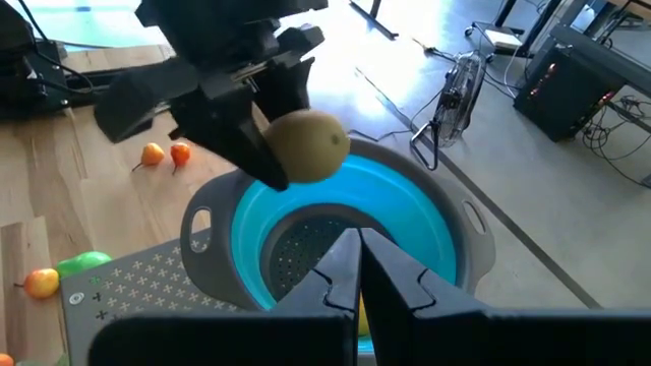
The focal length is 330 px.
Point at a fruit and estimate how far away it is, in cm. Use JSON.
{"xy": [306, 136], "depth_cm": 21.0}
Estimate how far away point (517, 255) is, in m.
1.66
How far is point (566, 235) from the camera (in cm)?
182.3
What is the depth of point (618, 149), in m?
2.48
